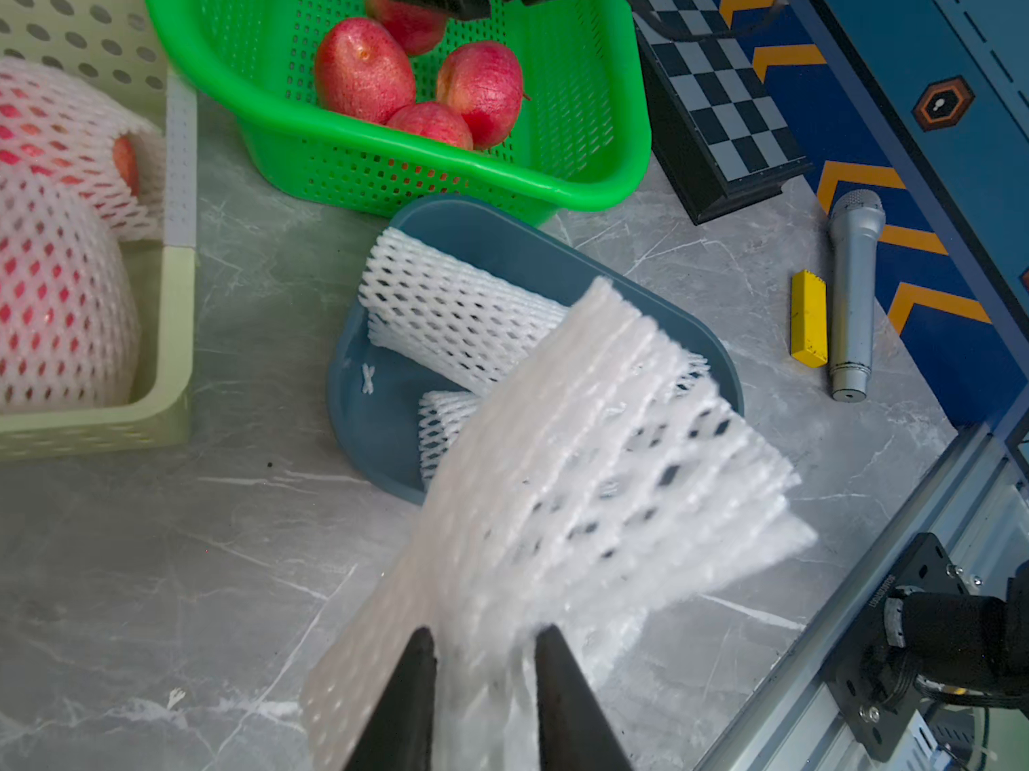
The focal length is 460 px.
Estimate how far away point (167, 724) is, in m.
0.200
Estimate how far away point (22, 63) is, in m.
0.197
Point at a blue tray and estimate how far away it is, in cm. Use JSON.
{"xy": [373, 416], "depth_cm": 26.5}
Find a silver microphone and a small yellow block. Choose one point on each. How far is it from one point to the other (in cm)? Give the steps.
Silver microphone: pixel (854, 289), depth ≈ 45.0 cm
Small yellow block: pixel (808, 317), depth ≈ 43.4 cm
Gap in the image plane ≈ 6.3 cm
Depth gap = 45.0 − 43.4 = 1.6 cm
Straight-line distance = √(gap in the image plane² + depth gap²) = √(6.3² + 1.6²) = 6.5 cm
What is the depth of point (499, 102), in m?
0.307
